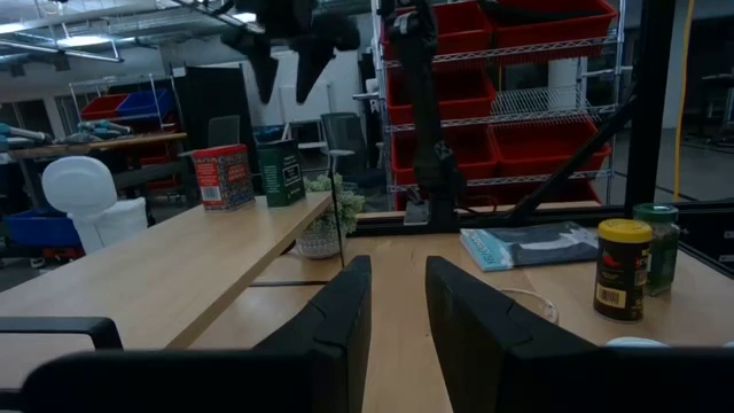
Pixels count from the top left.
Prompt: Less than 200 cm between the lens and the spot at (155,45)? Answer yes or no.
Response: No.

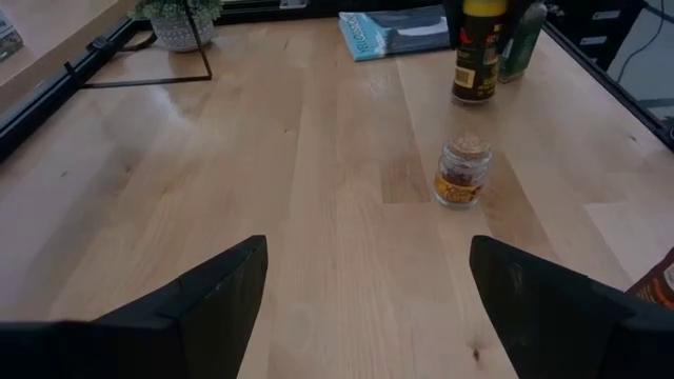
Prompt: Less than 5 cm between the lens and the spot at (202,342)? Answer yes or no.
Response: No.

